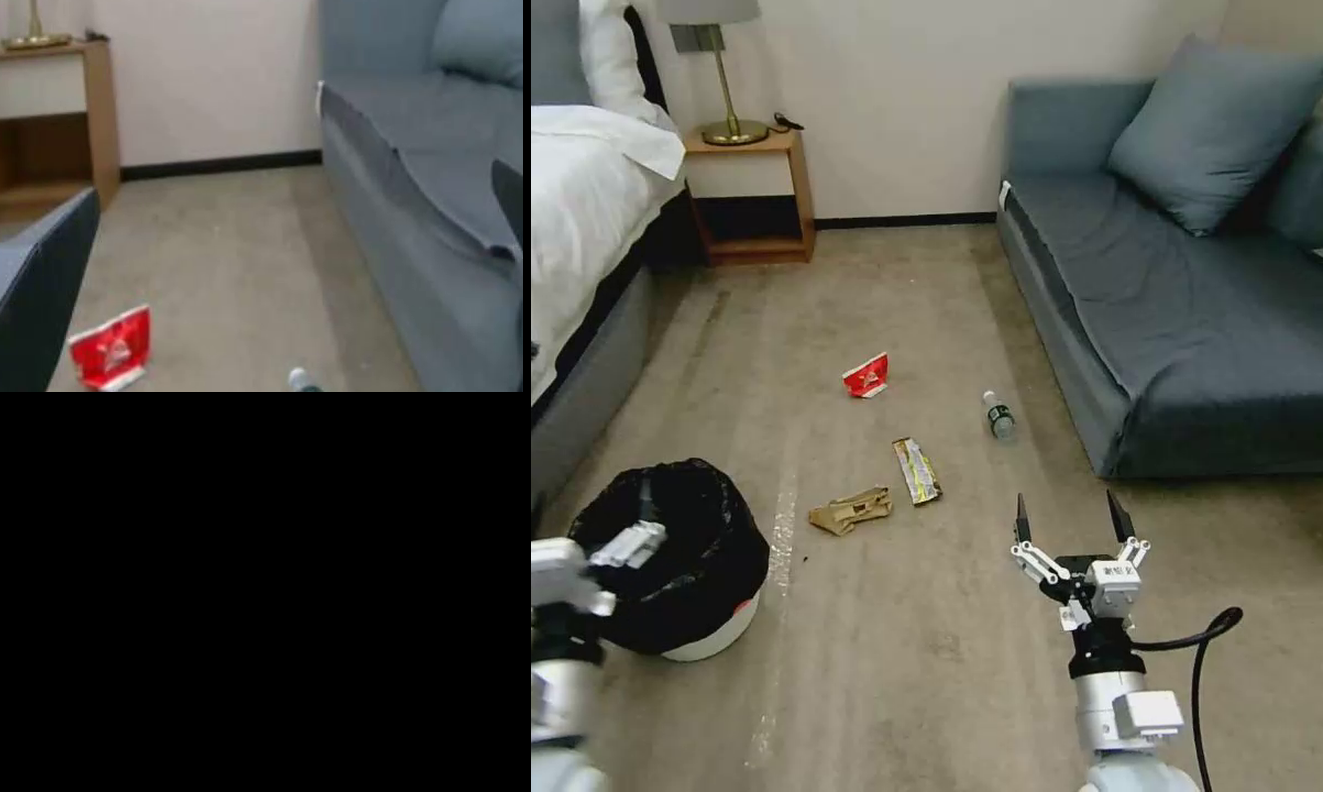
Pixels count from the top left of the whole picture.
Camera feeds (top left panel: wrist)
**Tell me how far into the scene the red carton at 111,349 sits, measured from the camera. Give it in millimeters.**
Close to 895 mm.

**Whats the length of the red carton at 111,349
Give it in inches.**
5.5 in end to end.

